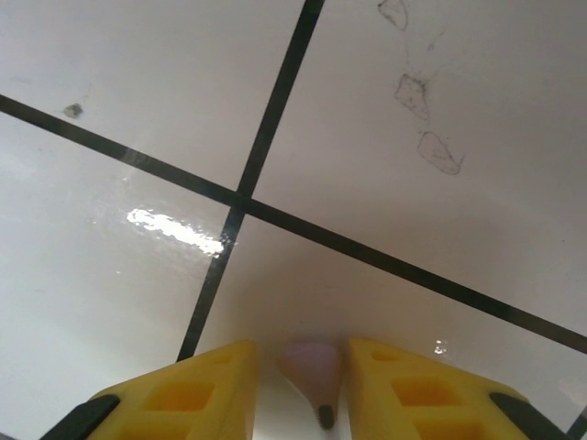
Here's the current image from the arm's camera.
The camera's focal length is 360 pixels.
range to the spot at pixel (248, 359) (mm) ... 81
camera depth of the spot at pixel (205, 331) (mm) ... 95
the spot at pixel (130, 329) range from camera (mm) ... 98
d(the spot at pixel (130, 329), the spot at pixel (543, 247)) (mm) ... 105
range the spot at pixel (86, 300) to the spot at pixel (205, 331) (mm) ... 34
